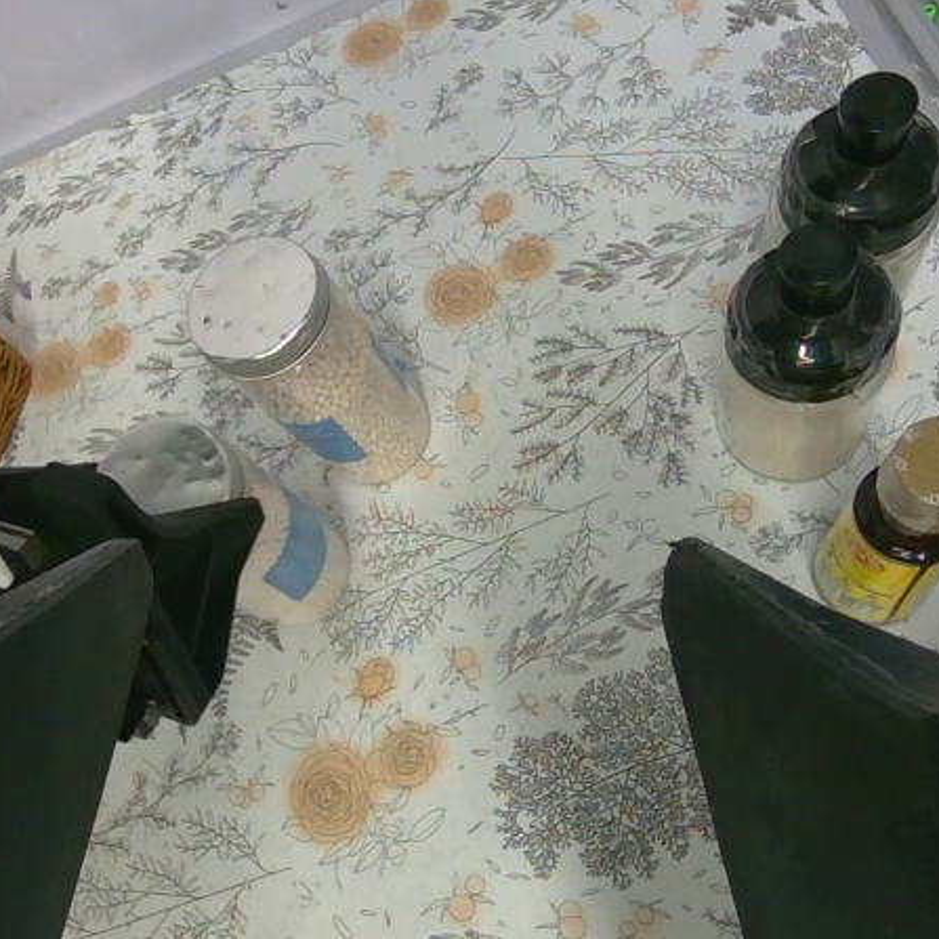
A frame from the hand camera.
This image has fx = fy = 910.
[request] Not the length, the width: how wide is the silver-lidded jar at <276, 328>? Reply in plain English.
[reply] The silver-lidded jar at <276, 328> measures 5.3 cm across.
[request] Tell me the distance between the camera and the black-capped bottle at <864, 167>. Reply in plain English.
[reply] In this image, the depth of the black-capped bottle at <864, 167> is roughly 33.1 cm.
